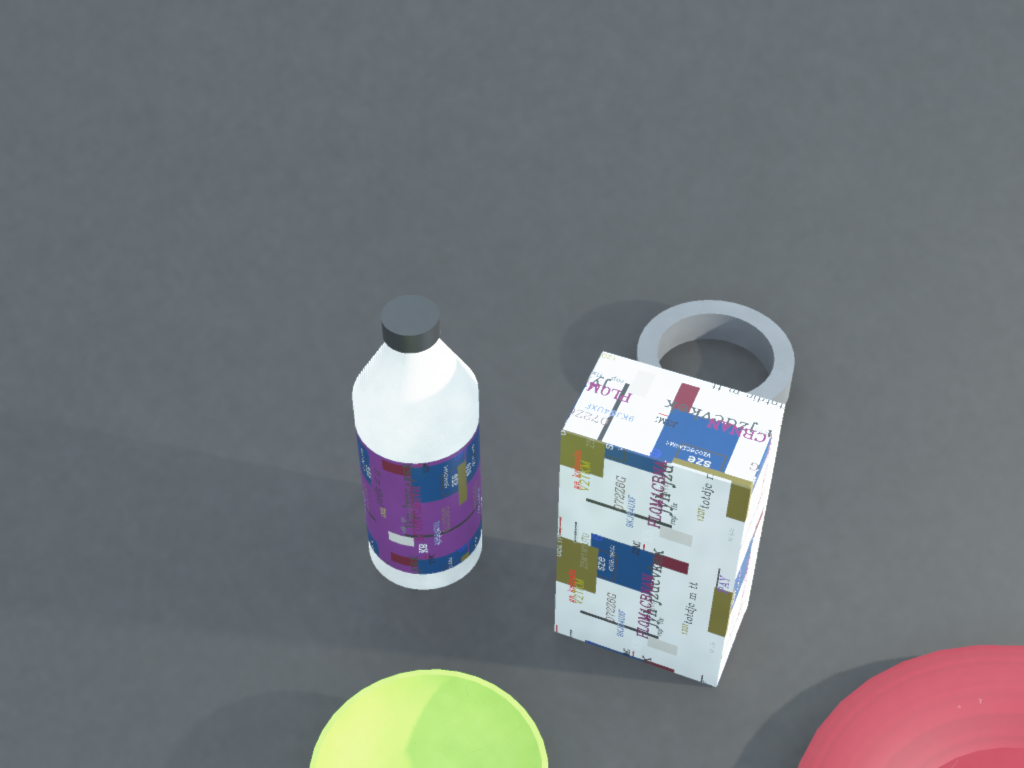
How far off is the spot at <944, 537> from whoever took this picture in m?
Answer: 0.938 meters or so.
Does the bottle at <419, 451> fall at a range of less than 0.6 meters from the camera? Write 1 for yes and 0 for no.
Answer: 0
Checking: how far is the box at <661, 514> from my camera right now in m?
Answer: Close to 0.779 meters.
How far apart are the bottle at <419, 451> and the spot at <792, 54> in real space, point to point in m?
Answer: It comes to 0.618 meters.
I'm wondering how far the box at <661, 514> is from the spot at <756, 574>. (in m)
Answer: Best guess: 0.164 meters.
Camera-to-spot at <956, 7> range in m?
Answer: 1.327 meters from the camera.
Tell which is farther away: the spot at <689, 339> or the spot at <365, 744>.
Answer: The farther one is the spot at <689, 339>.
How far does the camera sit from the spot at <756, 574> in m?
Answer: Estimated at 0.919 meters.
